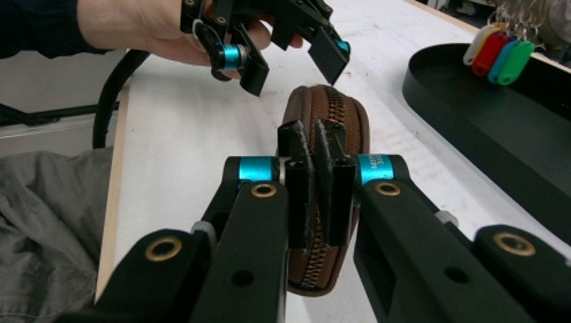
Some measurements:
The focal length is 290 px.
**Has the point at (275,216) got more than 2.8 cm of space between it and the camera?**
Yes.

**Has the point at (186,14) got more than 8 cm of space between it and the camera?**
Yes.

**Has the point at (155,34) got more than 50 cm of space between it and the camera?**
No.

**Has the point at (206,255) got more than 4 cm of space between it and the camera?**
Yes.

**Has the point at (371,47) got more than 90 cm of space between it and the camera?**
No.

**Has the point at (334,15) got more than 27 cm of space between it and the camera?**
Yes.

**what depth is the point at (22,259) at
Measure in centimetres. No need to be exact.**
Roughly 30 cm.

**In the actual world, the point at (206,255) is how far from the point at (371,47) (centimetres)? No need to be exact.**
Approximately 42 cm.

